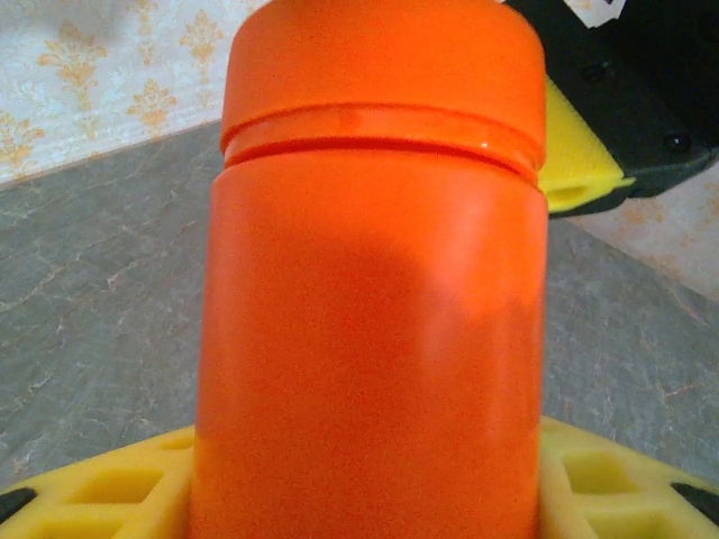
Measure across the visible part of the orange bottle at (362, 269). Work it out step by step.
True size ≈ 4.7 cm
Edges: (208, 265), (544, 275)
Size in pixels = sqrt((544 - 208)^2 + (275 - 265)^2) = 336 px
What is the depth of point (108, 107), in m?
0.441
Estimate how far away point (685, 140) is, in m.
0.102
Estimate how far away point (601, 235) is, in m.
0.623
